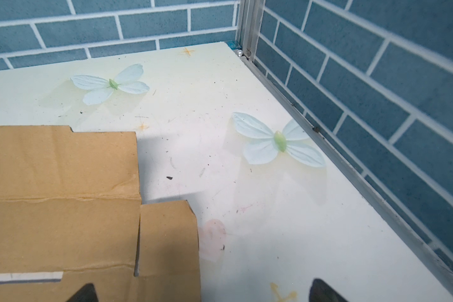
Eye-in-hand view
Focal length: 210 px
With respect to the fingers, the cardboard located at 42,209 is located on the left.
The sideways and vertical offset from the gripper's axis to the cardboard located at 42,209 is 13.7 centimeters left and 2.6 centimeters down.
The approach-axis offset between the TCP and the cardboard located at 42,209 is 9.4 centimeters.
